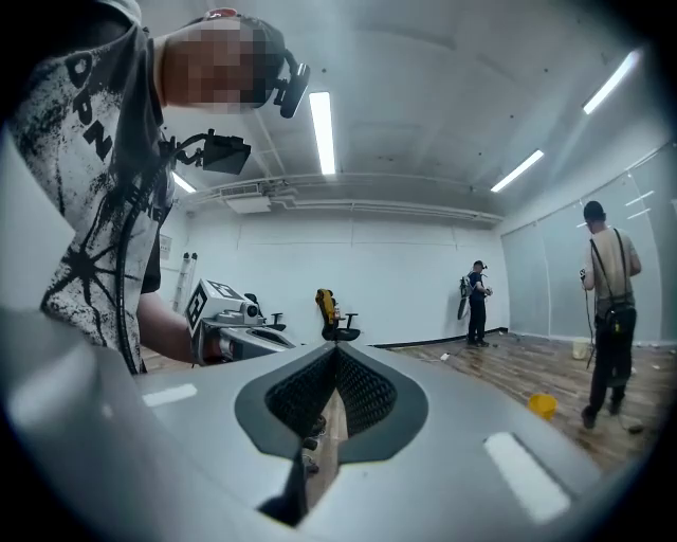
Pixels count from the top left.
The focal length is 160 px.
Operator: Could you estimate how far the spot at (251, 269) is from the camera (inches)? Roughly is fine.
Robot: about 131 in
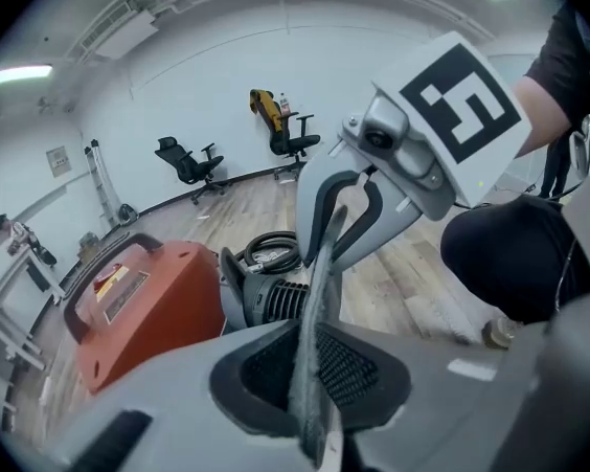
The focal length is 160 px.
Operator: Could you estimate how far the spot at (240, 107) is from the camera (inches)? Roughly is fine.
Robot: about 74 in
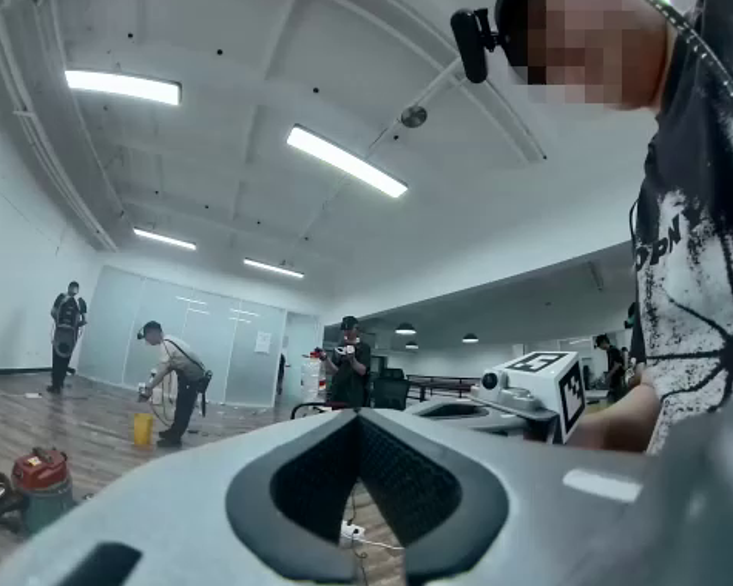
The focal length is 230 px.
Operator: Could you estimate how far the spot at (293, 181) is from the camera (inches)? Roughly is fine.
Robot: about 136 in
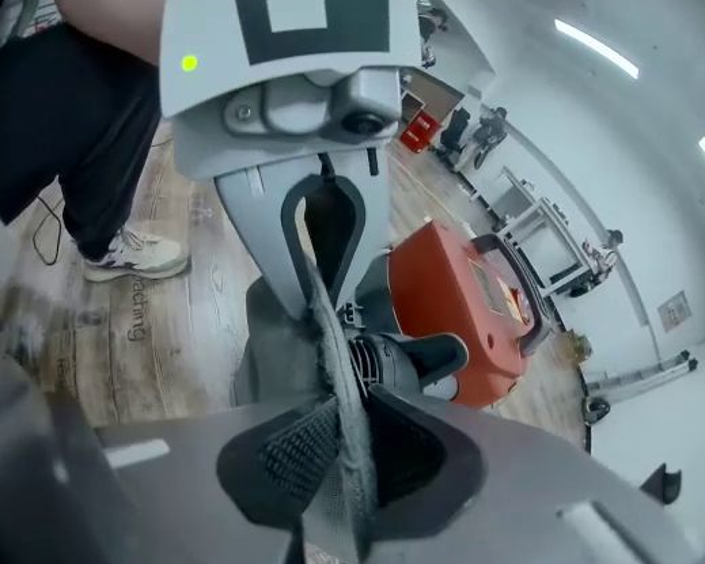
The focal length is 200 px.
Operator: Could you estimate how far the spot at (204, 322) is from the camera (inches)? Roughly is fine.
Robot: about 17 in
